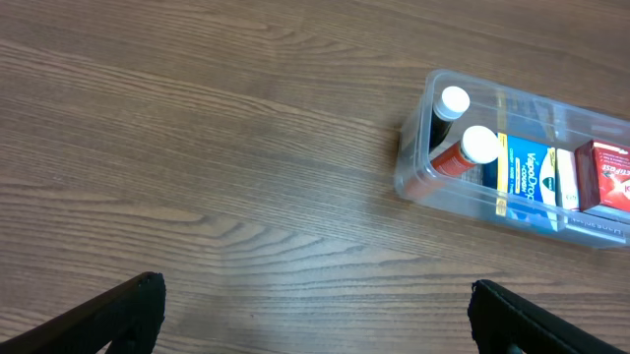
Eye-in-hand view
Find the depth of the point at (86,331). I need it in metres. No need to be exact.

0.06

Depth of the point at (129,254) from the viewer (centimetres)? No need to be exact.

32

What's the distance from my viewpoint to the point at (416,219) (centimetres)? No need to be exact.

39

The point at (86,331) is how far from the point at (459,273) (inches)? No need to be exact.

15

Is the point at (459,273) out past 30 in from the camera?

no

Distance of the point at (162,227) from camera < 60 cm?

yes

